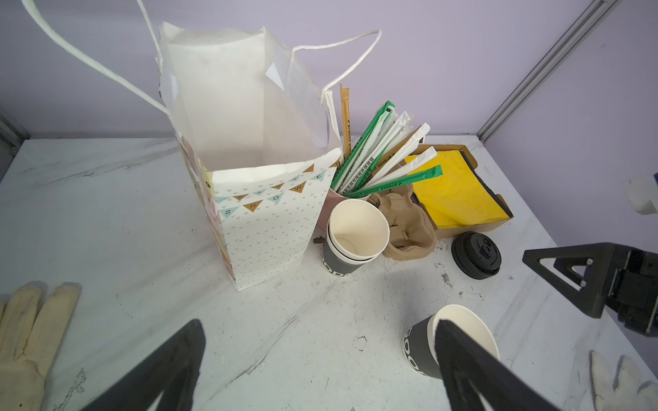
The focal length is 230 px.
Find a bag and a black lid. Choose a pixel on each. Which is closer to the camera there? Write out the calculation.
Bag: at (252, 116), depth ≈ 37.9 cm
Black lid: at (476, 254), depth ≈ 44.5 cm
Comparison: 37.9 < 44.5
Closer to the camera: bag
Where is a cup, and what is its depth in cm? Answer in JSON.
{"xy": [419, 338], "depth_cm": 32.4}
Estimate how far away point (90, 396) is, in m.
0.280
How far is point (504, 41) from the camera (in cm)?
53.4
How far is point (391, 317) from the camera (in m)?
0.396
